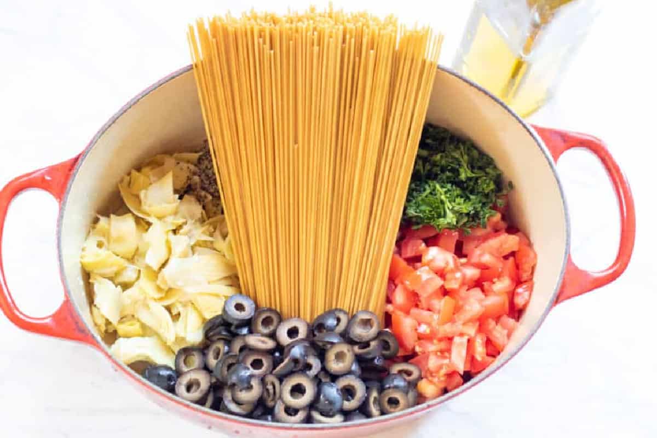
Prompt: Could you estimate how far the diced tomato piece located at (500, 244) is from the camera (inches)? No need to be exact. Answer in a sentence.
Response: The range from the camera to the diced tomato piece located at (500, 244) is 23 inches.

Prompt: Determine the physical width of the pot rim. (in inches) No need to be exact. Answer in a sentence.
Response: The pot rim is approximately 10 inches in width.

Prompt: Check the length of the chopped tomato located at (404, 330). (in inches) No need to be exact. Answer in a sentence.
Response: The real-world length of the chopped tomato located at (404, 330) comes to approximately 1 inch.

